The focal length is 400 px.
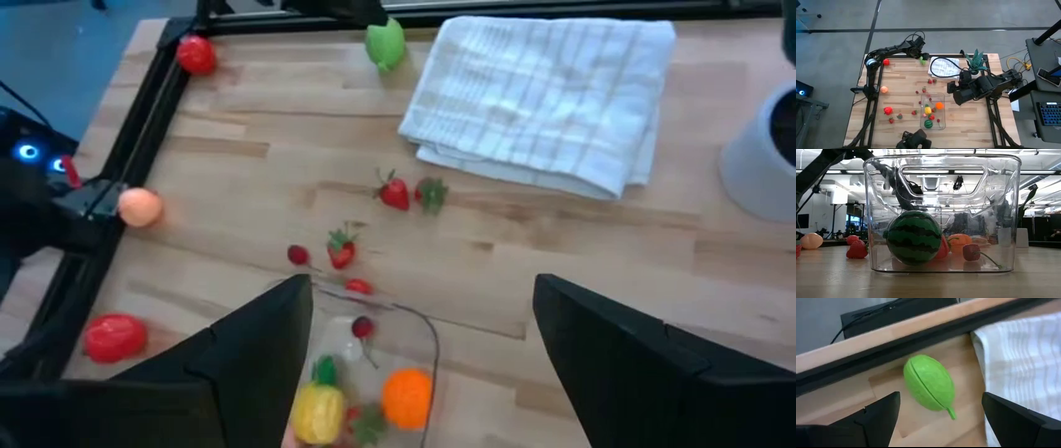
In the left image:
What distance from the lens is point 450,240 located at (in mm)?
427

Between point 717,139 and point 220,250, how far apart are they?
1.840ft

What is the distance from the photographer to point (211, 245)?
52.4 centimetres

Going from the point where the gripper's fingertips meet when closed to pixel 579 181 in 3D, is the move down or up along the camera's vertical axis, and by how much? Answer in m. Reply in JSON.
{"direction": "up", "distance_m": 0.058}

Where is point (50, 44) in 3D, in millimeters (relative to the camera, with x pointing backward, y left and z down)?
(-2493, 2158, -1117)

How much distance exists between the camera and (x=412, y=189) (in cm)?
45.8

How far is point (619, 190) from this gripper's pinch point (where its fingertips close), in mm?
322

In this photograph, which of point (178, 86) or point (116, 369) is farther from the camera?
point (178, 86)

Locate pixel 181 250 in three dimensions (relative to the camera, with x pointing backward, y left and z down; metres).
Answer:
(-0.539, 0.288, 0.038)

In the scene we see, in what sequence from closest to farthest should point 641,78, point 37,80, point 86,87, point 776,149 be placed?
1. point 776,149
2. point 641,78
3. point 86,87
4. point 37,80

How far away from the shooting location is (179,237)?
0.55 meters

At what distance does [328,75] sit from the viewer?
1.817ft

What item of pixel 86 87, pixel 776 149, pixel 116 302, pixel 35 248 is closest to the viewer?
pixel 776 149

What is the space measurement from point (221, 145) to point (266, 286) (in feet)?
0.76

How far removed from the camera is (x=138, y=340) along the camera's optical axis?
1.623 feet

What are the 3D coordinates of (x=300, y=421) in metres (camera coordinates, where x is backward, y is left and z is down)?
(-0.362, 0.086, 0.179)

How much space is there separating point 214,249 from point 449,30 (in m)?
0.40

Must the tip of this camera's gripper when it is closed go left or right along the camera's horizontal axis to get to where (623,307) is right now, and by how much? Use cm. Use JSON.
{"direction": "right", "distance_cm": 3.7}

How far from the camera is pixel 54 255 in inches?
24.07

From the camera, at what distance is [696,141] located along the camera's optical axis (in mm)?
382

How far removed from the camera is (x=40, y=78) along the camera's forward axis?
94.51 inches

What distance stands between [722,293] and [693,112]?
0.580 feet

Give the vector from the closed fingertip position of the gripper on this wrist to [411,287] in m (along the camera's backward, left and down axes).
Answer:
(-0.314, -0.006, 0.050)

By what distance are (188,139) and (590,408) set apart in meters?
0.65

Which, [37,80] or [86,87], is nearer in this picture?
[86,87]

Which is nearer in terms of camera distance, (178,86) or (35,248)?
(35,248)

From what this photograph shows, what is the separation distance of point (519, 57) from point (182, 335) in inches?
20.35
